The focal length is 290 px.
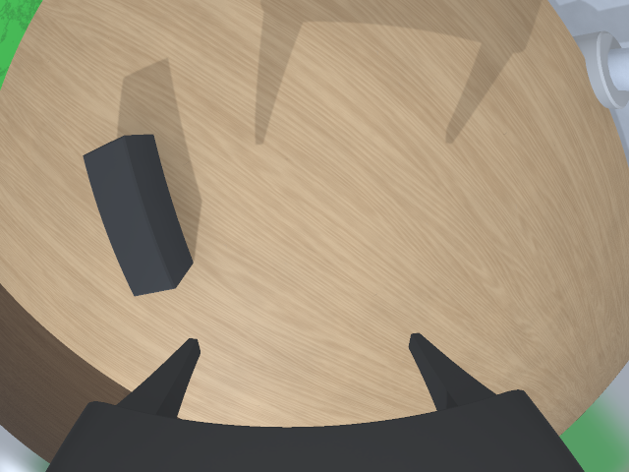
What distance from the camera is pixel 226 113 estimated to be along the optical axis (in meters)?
0.17

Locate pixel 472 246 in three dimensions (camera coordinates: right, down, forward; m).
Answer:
(0.133, 0.009, 0.216)

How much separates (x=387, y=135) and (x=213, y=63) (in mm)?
127

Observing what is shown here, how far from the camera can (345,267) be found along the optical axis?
21.2 centimetres

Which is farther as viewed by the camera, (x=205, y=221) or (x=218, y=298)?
(x=218, y=298)

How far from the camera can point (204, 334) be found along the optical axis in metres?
0.22

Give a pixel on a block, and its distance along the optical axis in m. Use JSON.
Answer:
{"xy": [139, 213], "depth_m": 0.145}

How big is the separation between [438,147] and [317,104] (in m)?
0.09

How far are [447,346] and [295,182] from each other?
0.22 metres

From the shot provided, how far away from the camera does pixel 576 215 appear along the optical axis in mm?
217

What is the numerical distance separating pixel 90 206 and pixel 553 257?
1.442ft

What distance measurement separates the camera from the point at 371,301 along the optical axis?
22.5 centimetres

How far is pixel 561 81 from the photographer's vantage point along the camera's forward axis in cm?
16.9

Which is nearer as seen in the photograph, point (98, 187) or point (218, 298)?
point (98, 187)

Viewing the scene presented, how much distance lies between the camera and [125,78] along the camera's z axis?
0.15 meters

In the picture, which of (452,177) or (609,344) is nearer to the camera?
(452,177)

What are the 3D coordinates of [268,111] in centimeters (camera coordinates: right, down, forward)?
(-2.9, -8.0, 17.1)

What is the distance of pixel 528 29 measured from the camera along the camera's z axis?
153 millimetres
